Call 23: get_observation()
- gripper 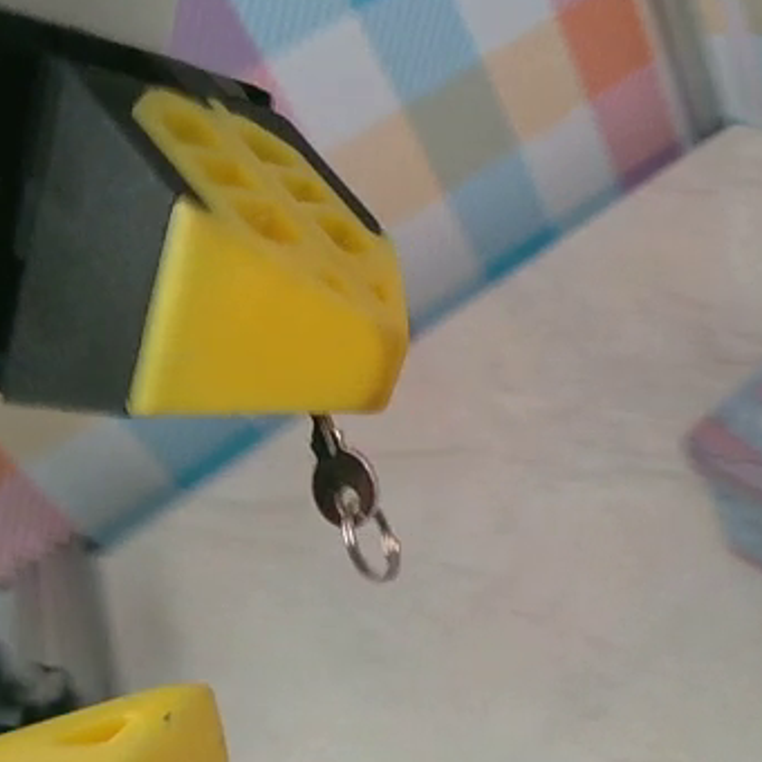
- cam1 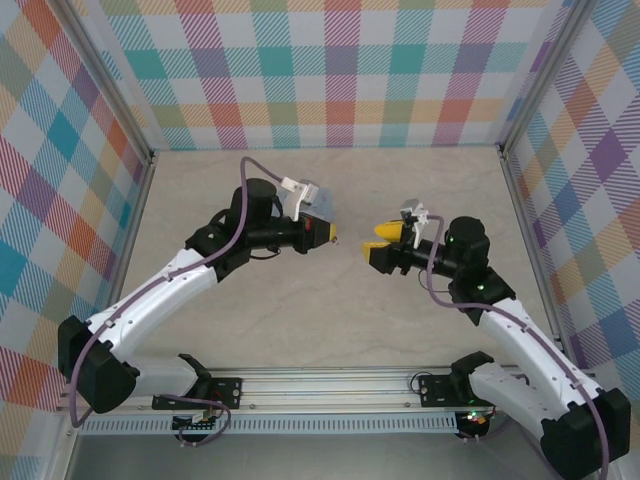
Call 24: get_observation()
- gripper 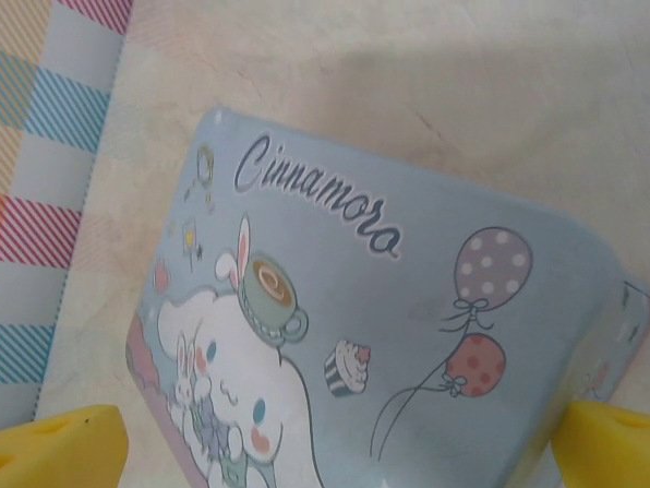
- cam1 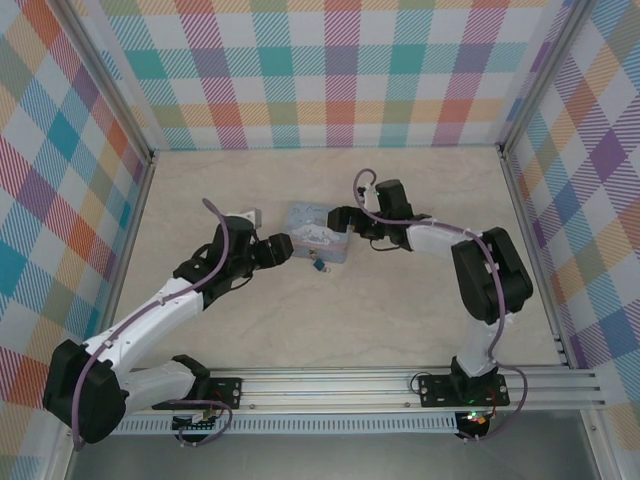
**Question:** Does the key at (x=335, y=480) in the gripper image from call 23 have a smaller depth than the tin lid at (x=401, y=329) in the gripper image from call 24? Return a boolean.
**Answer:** False

